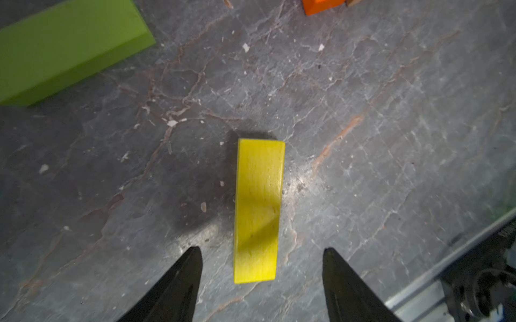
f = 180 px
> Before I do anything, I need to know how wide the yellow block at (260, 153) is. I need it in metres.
0.028
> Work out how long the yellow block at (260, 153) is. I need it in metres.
0.088
